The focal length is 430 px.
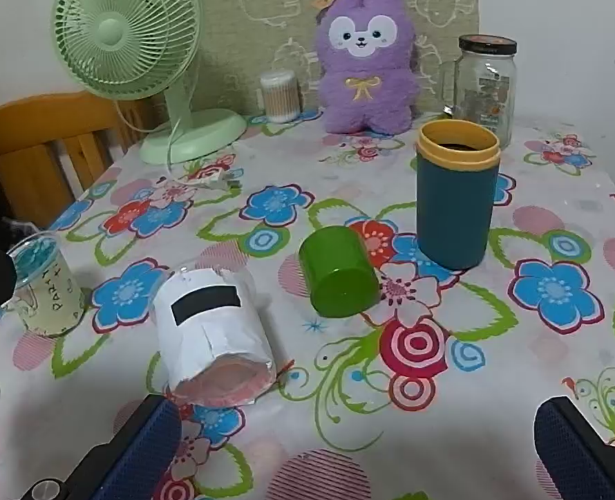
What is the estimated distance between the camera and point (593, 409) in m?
0.21

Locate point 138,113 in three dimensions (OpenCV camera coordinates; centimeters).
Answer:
(-31.0, -24.8, 70.2)

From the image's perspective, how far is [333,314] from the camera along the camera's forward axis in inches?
12.09

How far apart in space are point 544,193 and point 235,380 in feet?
1.21

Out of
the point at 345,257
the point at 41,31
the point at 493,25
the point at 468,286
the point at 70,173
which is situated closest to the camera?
the point at 345,257

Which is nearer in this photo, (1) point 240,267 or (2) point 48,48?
(1) point 240,267

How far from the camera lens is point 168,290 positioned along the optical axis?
25.7 centimetres

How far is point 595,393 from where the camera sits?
218 millimetres

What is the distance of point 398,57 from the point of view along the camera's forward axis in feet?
1.70

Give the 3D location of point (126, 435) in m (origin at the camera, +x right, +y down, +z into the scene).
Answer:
(-0.044, 0.043, 0.088)

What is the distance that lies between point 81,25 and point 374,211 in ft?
1.44

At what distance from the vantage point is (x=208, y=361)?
218 millimetres

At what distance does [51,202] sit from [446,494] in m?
1.03

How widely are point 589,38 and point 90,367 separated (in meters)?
0.75

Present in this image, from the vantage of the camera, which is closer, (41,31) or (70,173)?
(41,31)

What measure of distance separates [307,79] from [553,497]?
0.65 metres

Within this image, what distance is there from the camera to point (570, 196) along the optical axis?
0.40 m

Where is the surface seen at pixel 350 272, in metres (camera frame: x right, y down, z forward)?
(0.029, 0.015, 0.287)

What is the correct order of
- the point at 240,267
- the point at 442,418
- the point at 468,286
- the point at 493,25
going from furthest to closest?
the point at 493,25 → the point at 240,267 → the point at 468,286 → the point at 442,418

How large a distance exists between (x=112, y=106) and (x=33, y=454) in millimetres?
645

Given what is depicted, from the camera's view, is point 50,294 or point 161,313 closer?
point 161,313

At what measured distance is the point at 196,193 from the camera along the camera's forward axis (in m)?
0.50

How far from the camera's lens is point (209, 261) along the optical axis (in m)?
0.39
